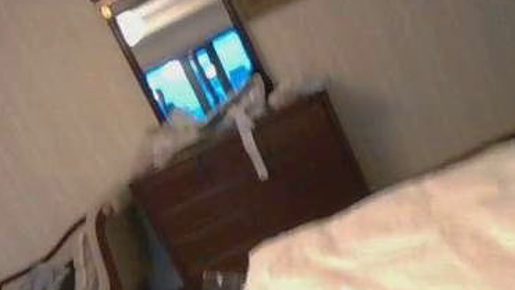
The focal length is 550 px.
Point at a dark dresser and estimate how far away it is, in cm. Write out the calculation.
Pixel: (208, 204)
Edges: (162, 240), (343, 137)
Apparent size = sqrt((343 - 162)**2 + (240 - 137)**2) = 208 px
Actual size ~ 113.9 cm
Distance = focal length * actual size / apparent size = 550 * 113.9 / 208 = 301.2 cm
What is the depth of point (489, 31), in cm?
333.1
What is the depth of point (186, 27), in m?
3.23
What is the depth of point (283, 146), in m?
2.94
